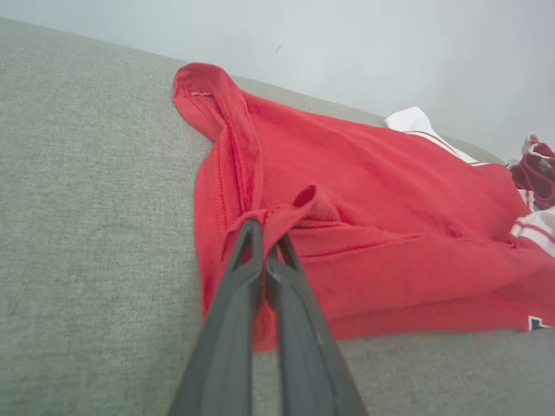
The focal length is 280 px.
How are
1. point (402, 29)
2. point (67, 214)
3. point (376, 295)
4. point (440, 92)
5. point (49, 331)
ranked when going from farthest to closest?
1. point (440, 92)
2. point (402, 29)
3. point (376, 295)
4. point (67, 214)
5. point (49, 331)

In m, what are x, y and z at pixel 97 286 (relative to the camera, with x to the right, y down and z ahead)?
(-0.073, 0.032, 0.106)

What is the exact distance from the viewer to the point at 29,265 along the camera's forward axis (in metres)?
0.100

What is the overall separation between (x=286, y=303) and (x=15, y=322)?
9.8cm

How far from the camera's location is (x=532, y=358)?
197mm

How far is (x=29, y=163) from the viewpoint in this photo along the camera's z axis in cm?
12.8

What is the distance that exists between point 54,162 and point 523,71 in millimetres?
945

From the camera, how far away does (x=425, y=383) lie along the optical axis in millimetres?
146

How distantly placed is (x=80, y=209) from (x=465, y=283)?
8.53 inches

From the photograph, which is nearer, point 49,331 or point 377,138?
point 49,331

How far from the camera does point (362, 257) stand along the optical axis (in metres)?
0.157

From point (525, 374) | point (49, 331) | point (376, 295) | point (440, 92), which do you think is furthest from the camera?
point (440, 92)

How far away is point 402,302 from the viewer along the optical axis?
15.9 centimetres

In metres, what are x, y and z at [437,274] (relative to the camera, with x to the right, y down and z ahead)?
(0.093, 0.039, 0.170)

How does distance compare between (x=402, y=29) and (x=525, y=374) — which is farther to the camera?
(x=402, y=29)

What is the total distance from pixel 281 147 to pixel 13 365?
202 mm

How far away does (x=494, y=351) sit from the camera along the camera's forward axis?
184mm

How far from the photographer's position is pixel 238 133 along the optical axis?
19.4 cm

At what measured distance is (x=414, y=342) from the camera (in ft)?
0.528

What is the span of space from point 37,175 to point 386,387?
0.653 ft

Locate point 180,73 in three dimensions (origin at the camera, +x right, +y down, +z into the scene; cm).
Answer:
(-7.8, -10.9, 22.4)

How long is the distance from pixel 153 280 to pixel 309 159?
0.158m
